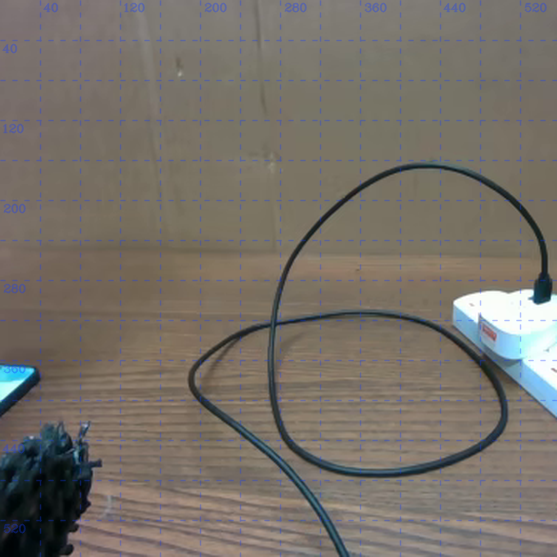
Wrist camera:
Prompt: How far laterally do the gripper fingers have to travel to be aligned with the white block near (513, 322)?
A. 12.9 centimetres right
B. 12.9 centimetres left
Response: A. 12.9 centimetres right

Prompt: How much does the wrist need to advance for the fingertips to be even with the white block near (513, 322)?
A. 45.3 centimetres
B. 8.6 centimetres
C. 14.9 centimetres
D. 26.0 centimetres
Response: D. 26.0 centimetres

